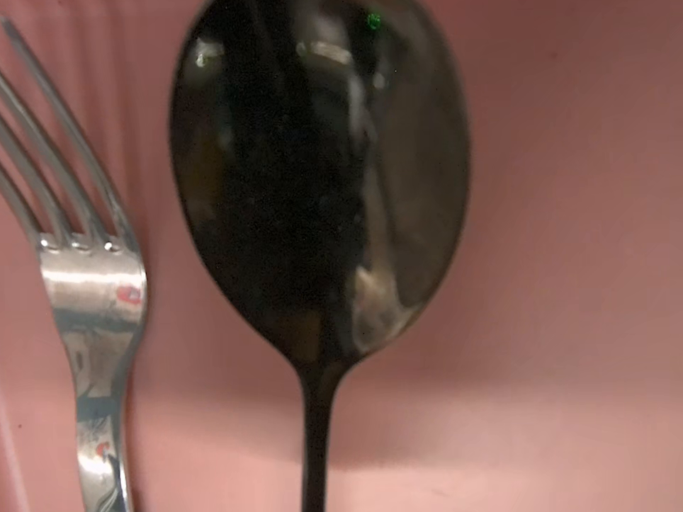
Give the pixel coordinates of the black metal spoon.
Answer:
(318,152)

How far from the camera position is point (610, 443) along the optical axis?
0.337ft

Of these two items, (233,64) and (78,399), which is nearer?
(233,64)

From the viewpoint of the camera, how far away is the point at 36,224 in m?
0.099

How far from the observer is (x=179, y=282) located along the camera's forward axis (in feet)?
0.329

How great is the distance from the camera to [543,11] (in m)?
0.084

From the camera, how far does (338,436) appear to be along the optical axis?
0.352ft

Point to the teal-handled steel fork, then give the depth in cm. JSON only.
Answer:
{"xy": [98, 328], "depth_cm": 10.4}

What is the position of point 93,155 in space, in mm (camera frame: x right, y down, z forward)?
(-50, -19, 94)

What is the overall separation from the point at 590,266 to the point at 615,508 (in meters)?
0.052

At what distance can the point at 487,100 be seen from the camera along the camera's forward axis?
88 mm

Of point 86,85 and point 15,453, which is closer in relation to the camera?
point 86,85

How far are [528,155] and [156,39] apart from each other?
0.234 feet

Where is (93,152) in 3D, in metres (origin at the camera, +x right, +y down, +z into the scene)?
(-0.050, -0.019, 0.094)

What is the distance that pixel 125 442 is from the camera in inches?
4.36

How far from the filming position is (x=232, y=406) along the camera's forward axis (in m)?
0.107

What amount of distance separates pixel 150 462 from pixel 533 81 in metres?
0.113
